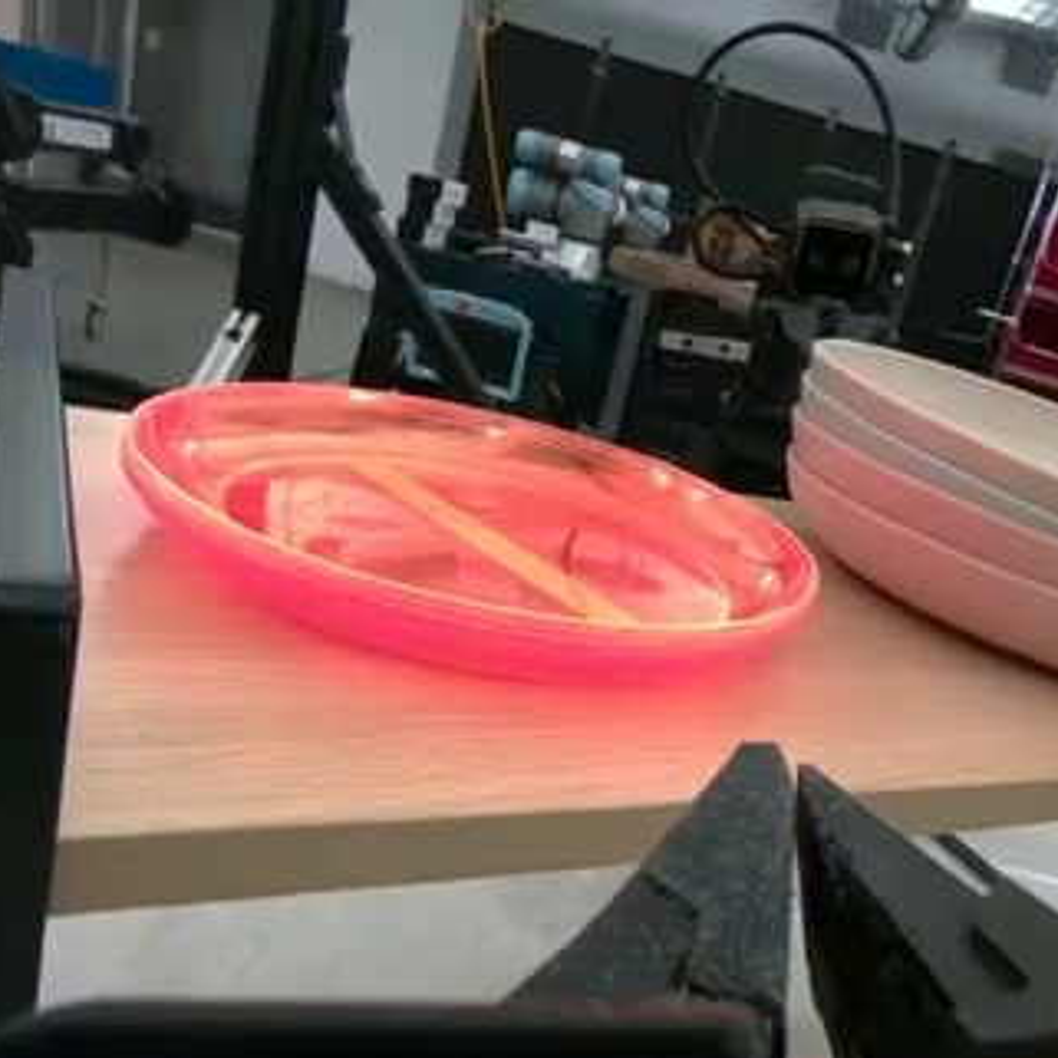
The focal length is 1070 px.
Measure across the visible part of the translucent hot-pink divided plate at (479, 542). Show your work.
Actual size: about 13.3 cm
Edge pixels: (122, 462), (804, 613)
Size in pixels = sqrt((804 - 122)^2 + (613 - 462)^2) = 699 px
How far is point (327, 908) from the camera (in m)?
0.345
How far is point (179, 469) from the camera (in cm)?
22.5
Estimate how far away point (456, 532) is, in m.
0.253
